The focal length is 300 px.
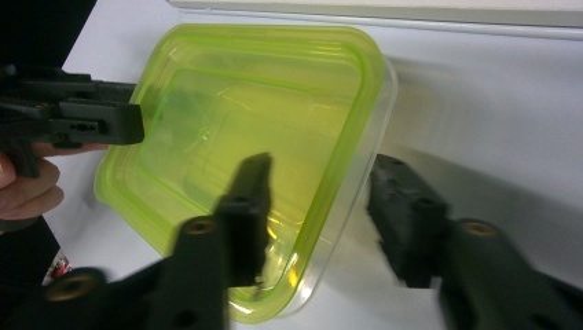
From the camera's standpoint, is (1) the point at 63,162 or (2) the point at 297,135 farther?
(1) the point at 63,162

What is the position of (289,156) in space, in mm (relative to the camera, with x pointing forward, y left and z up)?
(166, 1, 5)

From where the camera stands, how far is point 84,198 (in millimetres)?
284

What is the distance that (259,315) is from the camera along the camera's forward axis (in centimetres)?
8.2

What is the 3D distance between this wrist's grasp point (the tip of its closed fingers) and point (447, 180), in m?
0.056

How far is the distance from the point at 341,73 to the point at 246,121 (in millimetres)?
67

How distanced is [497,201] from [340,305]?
0.077 m

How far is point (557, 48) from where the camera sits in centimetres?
11.4

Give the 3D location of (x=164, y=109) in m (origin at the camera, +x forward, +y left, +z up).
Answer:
(0.193, 0.082, 0.036)

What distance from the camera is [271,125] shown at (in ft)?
0.588

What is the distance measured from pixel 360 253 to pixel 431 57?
9.7 cm

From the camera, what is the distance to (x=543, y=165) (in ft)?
0.350

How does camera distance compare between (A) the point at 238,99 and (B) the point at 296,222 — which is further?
(A) the point at 238,99

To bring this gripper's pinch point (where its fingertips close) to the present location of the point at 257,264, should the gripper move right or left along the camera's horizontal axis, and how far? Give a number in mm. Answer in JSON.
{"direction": "left", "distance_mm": 18}

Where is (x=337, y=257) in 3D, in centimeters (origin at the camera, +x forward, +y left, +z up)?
(13.8, -2.2, -4.3)

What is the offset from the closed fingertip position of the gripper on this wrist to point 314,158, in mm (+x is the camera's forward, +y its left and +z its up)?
(45, -3, 10)

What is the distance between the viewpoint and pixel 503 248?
6.3cm

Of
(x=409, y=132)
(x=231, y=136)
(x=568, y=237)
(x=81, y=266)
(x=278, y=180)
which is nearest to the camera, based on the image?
(x=568, y=237)

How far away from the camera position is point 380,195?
0.090 meters

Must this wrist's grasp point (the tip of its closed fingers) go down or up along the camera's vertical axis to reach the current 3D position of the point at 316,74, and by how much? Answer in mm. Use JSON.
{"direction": "up", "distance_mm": 57}

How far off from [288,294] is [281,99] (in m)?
0.118

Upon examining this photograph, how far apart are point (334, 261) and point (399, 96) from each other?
8.4 centimetres

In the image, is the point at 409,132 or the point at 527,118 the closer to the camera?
the point at 527,118

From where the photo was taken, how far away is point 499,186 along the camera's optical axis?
112 millimetres

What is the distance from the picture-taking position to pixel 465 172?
12.0 centimetres

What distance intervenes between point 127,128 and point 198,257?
0.427ft

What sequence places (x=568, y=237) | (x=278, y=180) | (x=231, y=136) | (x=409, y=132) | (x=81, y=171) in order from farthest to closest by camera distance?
(x=81, y=171) > (x=231, y=136) > (x=278, y=180) > (x=409, y=132) > (x=568, y=237)
